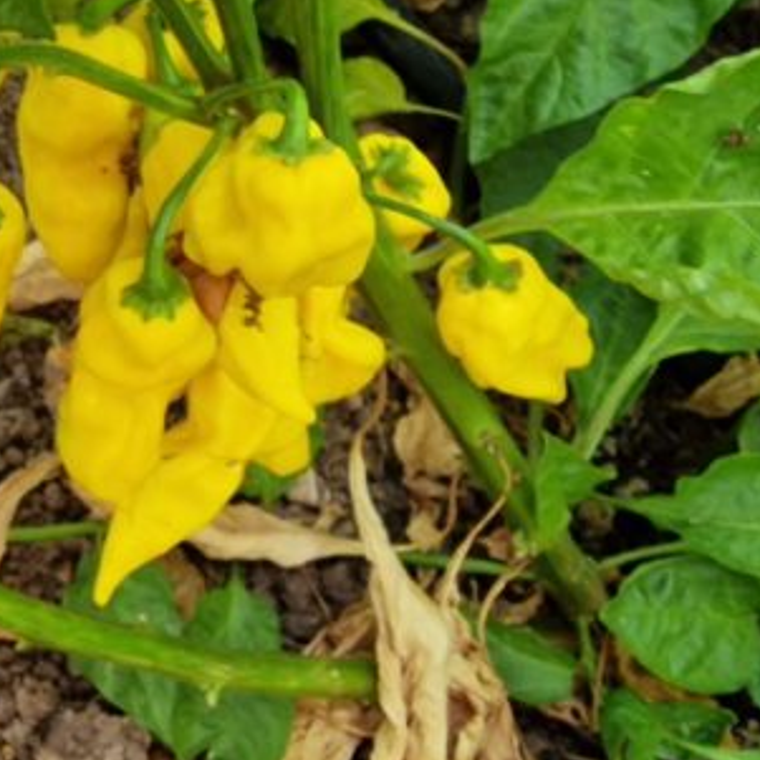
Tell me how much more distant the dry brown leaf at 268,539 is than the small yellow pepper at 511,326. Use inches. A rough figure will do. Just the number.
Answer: 3
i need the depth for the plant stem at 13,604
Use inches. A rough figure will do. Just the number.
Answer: 21
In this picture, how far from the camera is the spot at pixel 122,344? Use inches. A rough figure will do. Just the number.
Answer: 20
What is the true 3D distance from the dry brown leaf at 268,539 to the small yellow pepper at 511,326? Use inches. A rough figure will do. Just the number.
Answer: 4
